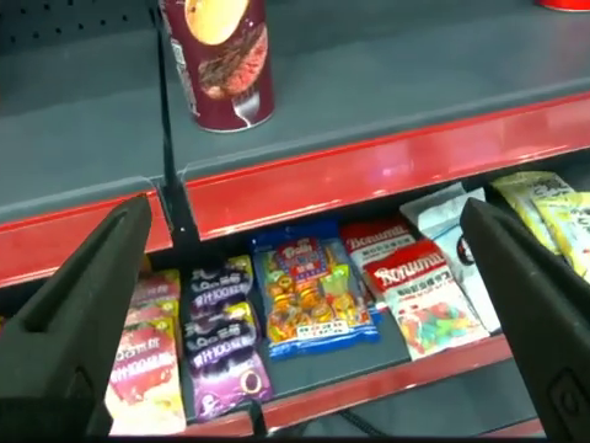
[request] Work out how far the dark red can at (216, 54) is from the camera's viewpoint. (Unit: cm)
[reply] 25.2 centimetres.
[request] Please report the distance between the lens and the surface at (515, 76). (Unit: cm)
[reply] 31.3 centimetres.
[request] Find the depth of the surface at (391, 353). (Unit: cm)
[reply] 59.5 centimetres.
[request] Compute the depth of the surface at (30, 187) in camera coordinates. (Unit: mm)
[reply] 263 millimetres.
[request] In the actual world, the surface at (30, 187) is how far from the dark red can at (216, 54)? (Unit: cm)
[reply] 15.4 centimetres.
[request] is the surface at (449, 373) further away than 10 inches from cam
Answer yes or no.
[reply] Yes.
